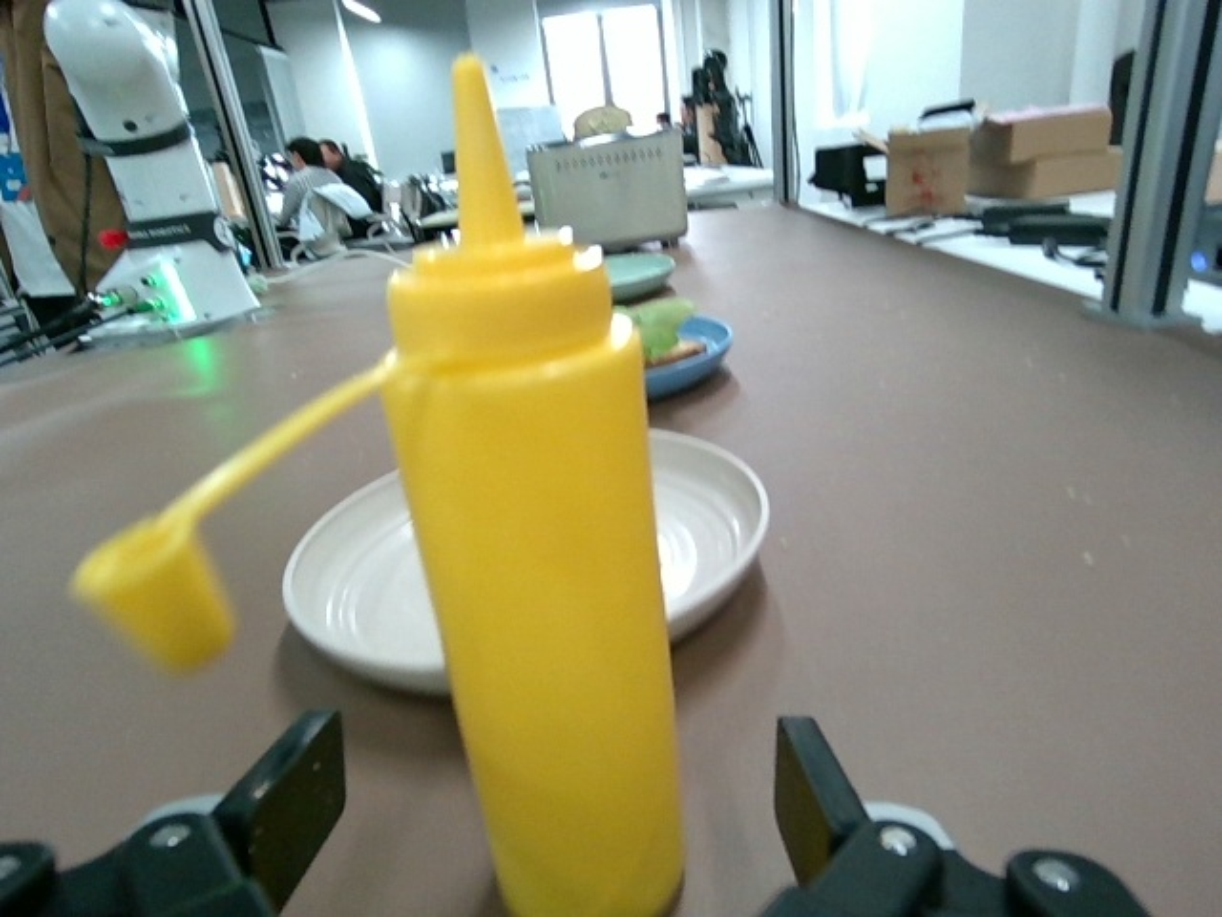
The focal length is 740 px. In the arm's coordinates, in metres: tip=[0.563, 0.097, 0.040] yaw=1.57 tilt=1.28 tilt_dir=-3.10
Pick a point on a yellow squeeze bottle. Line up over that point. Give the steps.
Yellow squeeze bottle: at (535, 574)
Where the gripper would land: (566, 730)
Gap right in the image ≈ 0.004 m
Gap up in the image ≈ -0.017 m (measured parallel to the ground, though from here the point appears above the landing spot)
Image right, in the arm's axes = (cos(yaw), sin(yaw)) = (cos(1.57), sin(1.57)) = (0.001, 1.000)
Image up, in the arm's axes = (-sin(yaw), cos(yaw)) = (-1.000, 0.001)
Move = gap right · image right + gap up · image up = 0.004 · (0.001, 1.000) + (-0.017) · (-1.000, 0.001) = (0.017, 0.004) m
Goal = tip + move = (0.563, 0.097) + (0.017, 0.004) = (0.580, 0.101) m
Length of the move = √(0.017² + 0.004²) = 0.017 m
Lined up already (within 0.02 m)? 0.017 < 0.02, so yes
